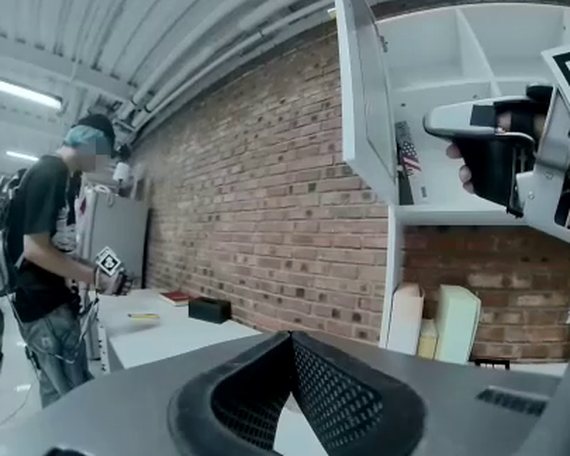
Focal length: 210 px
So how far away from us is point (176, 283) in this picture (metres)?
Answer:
The camera is 1.510 m from point (176, 283).
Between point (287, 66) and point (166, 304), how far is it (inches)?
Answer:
They're about 65.6 in apart.
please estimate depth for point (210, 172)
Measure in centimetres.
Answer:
Looks like 139.9 cm.
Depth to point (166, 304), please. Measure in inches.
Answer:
Somewhere near 48.0 in.
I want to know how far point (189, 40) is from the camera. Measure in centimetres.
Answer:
About 109.7 cm.
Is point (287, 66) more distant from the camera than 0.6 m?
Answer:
yes
